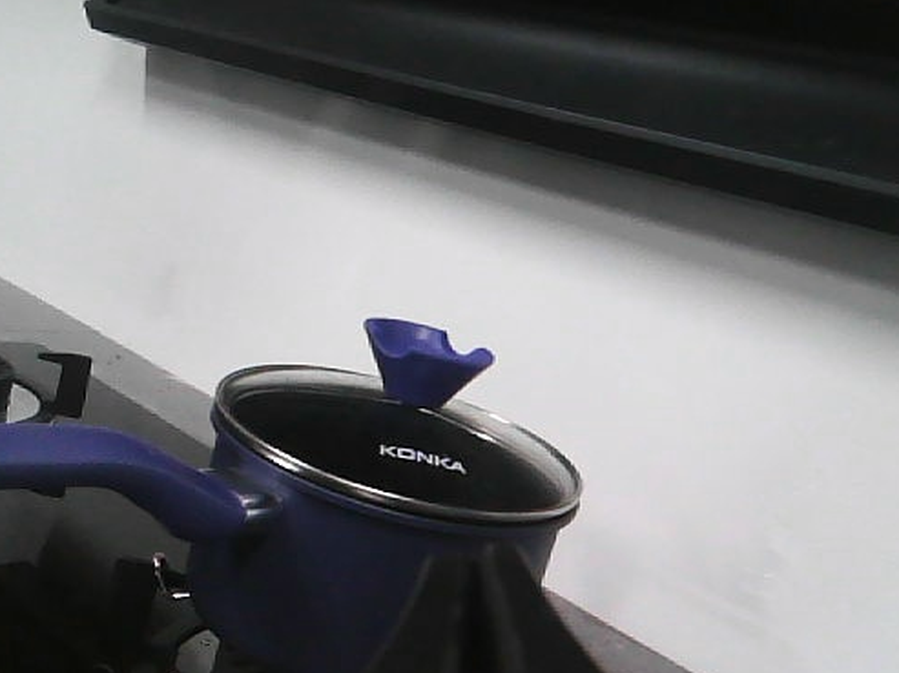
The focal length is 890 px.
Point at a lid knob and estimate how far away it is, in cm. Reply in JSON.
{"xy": [423, 362], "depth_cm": 35.4}
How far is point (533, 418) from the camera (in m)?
0.677
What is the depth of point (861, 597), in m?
0.548
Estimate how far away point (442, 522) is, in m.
0.309
